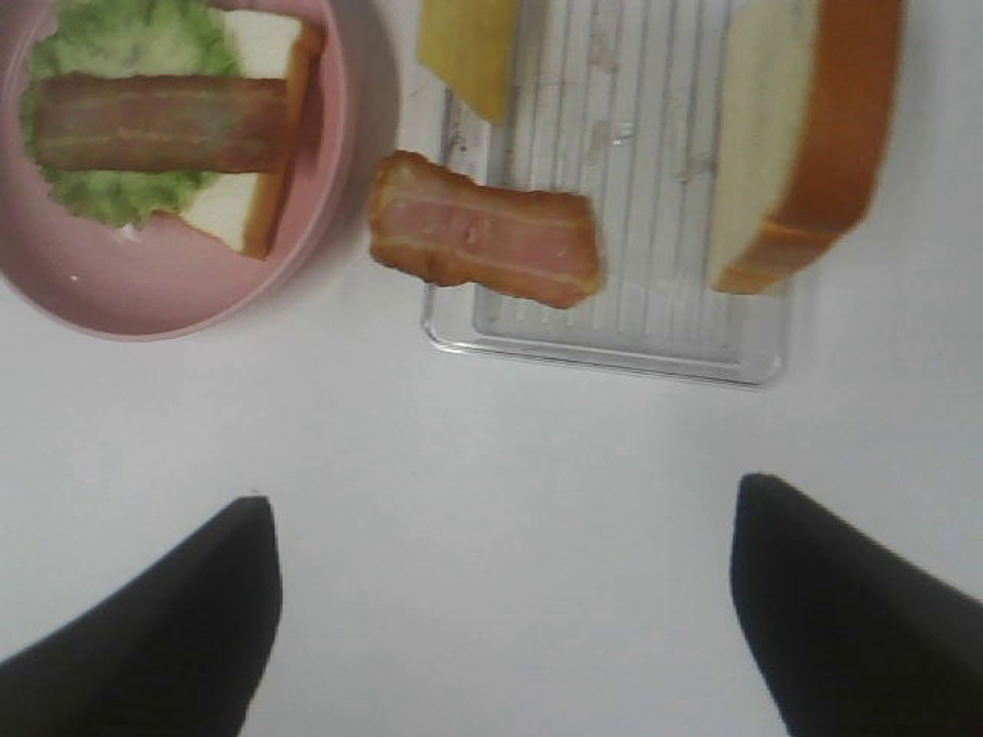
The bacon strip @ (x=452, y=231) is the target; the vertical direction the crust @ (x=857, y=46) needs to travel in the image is down.
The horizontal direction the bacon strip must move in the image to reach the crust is right.
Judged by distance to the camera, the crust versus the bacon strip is closer.
